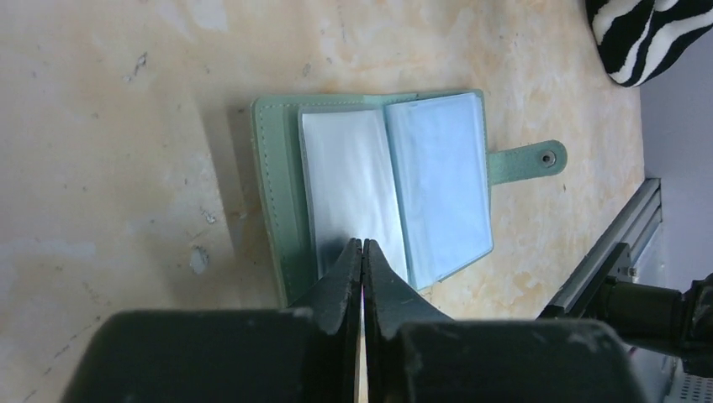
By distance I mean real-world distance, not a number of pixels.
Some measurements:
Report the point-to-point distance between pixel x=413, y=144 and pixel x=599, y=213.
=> The distance is about 323 mm.
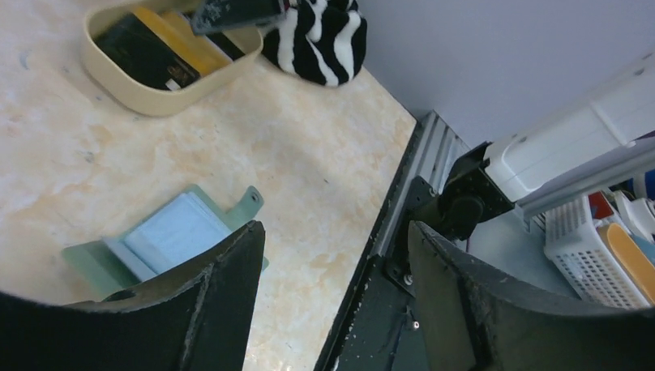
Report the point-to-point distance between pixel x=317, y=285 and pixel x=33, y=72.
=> The distance is about 315 mm.
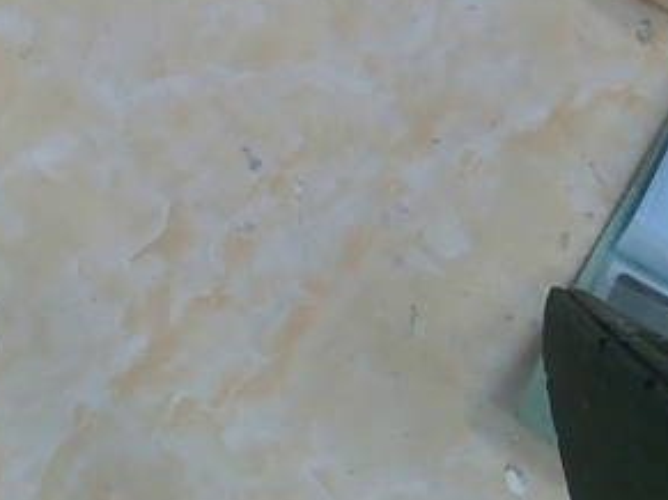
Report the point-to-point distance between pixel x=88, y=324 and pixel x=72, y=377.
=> The distance is about 19 mm.
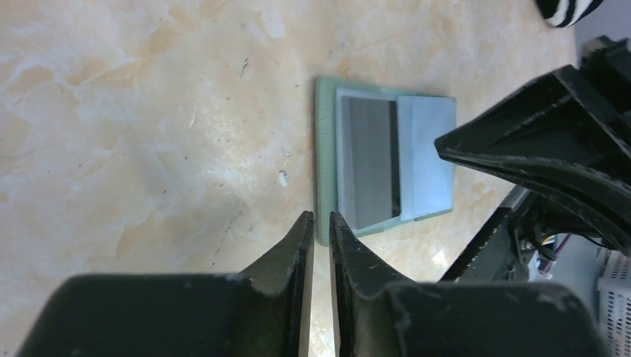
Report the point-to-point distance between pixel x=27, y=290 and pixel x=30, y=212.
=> The distance is about 29 mm.
